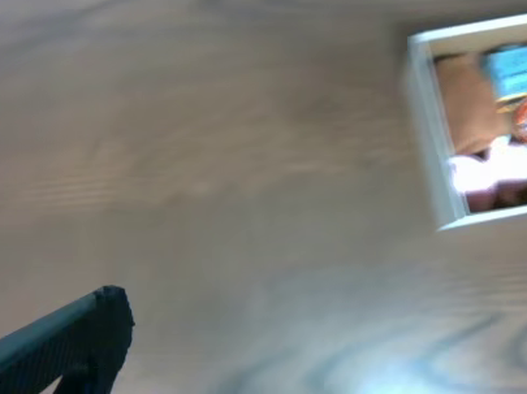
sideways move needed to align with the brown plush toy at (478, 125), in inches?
Maybe 6 in right.
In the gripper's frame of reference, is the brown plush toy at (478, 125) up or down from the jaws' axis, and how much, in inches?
The gripper should go 3 in down.
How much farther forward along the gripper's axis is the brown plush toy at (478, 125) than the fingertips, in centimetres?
About 32 cm along the axis.
